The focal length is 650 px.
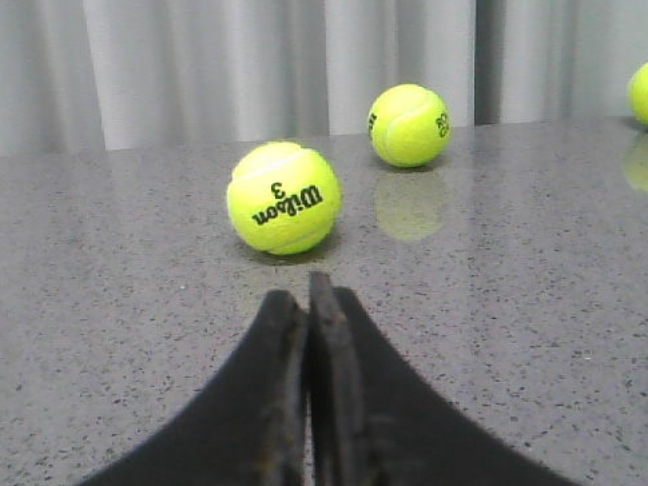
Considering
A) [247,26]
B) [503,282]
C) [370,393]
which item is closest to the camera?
[370,393]

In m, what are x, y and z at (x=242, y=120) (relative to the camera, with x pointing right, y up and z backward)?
(-0.083, 0.124, -0.653)

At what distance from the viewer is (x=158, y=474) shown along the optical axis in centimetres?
6.4

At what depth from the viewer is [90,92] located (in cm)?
64.3

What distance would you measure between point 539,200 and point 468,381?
217 millimetres

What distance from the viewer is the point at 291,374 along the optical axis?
92 millimetres

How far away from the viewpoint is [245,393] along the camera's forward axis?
0.08 metres

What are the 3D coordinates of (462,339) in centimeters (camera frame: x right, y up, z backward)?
(6.3, -4.3, -30.4)

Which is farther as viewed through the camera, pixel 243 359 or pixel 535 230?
pixel 535 230

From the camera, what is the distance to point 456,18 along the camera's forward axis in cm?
62.2

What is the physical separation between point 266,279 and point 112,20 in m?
0.37

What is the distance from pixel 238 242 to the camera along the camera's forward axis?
0.42 m

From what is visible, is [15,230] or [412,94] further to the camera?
[412,94]

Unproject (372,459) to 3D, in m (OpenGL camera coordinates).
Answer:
(0.005, -0.022, -0.071)

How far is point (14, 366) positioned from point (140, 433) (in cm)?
8.8

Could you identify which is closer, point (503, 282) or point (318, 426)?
point (318, 426)

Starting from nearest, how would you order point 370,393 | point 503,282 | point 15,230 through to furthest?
point 370,393, point 503,282, point 15,230

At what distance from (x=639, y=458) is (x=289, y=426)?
0.639ft

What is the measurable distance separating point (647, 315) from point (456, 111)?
15.07 inches

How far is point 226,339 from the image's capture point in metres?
0.32

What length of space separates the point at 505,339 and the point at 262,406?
241mm

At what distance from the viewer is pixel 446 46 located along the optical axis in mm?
636

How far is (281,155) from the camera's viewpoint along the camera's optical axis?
37.3 centimetres
